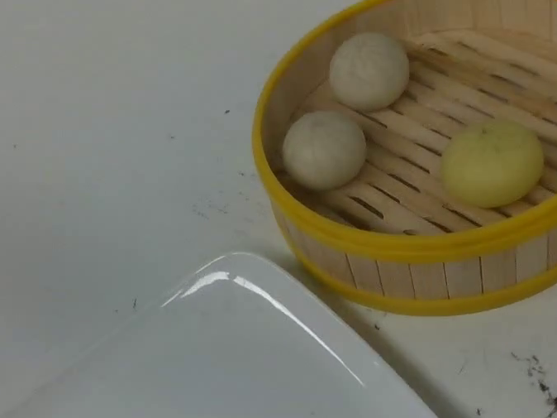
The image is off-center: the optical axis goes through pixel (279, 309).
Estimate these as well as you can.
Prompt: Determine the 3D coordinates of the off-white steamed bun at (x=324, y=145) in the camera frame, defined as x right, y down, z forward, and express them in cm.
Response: (2.6, -9.7, 44.4)

